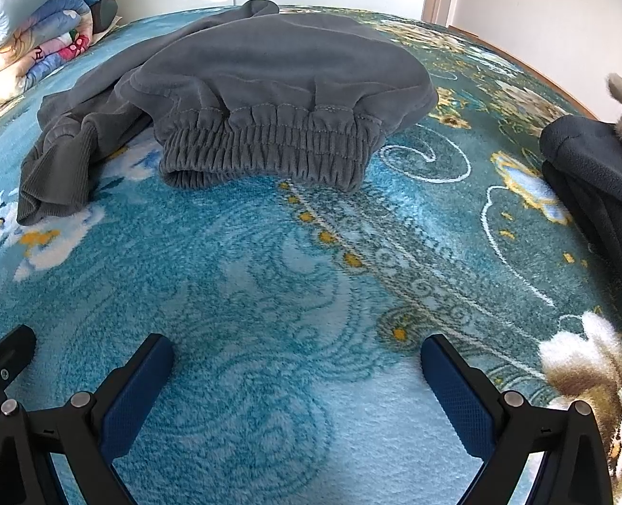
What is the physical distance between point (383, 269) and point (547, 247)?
11.3 centimetres

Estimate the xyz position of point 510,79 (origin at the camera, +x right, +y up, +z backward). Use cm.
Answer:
(40.4, 34.2, -40.9)

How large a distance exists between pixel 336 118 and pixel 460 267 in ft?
0.32

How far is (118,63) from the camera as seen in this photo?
0.675ft

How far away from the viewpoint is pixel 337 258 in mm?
126

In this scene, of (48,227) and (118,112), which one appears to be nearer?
(48,227)

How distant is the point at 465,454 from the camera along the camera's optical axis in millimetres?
74

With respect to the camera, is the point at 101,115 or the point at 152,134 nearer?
the point at 101,115

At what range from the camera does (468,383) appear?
70mm

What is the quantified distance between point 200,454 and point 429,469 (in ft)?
0.25

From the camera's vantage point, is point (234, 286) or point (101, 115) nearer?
point (234, 286)

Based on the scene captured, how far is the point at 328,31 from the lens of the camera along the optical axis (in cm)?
14.1

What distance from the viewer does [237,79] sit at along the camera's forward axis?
0.14m

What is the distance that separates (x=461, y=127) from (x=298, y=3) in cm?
135.0

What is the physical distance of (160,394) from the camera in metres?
0.09

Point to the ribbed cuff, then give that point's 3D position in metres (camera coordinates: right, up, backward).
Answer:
(58, 178), at (-0.162, 0.048, -0.133)

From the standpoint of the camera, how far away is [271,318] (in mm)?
107

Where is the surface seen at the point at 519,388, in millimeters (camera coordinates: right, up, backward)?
(86, -55, -87)
